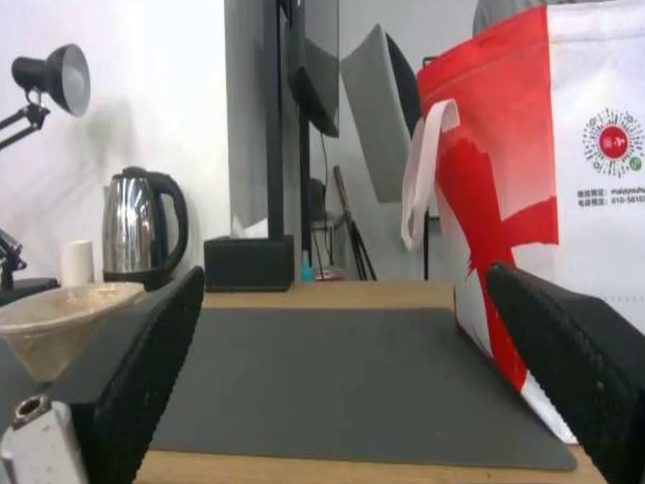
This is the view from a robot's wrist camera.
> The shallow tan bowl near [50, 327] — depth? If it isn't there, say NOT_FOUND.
Roughly 36.1 cm.
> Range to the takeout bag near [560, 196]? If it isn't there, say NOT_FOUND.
Roughly 29.9 cm.
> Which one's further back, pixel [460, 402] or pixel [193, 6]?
Pixel [193, 6].
